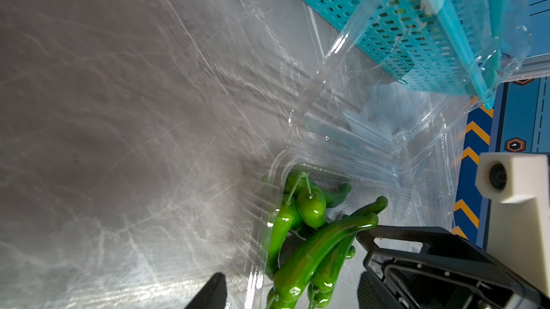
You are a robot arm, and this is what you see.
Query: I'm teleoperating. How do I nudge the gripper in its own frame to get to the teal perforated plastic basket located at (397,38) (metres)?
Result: right by 0.093, up by 0.098, forward by 0.153
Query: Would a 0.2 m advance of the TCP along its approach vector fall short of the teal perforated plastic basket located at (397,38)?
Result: Nope.
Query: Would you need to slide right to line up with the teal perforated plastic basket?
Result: Yep.
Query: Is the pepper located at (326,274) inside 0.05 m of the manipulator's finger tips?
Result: Nope.
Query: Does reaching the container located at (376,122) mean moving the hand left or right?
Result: right
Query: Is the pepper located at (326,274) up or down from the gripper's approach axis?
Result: down
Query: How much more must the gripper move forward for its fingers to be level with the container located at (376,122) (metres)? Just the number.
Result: 0.222
